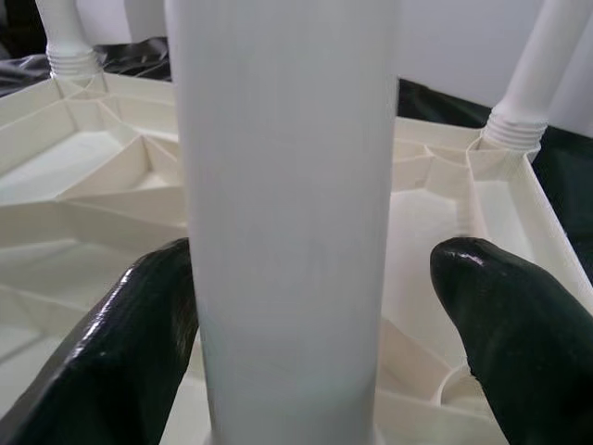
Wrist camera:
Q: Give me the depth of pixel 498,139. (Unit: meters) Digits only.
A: 0.289
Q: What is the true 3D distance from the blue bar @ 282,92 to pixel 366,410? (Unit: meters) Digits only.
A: Not found
